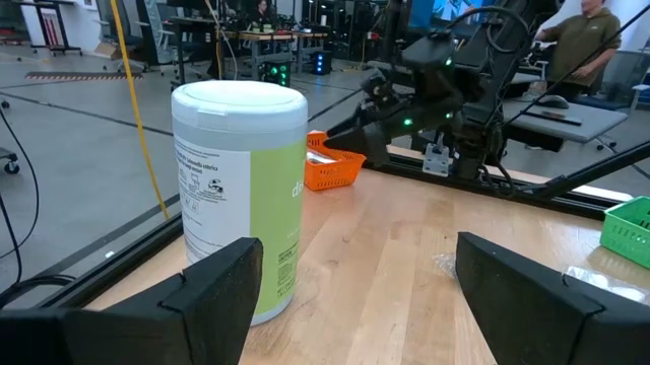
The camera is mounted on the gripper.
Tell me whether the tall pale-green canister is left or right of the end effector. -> left
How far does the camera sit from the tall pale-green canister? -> 247 millimetres
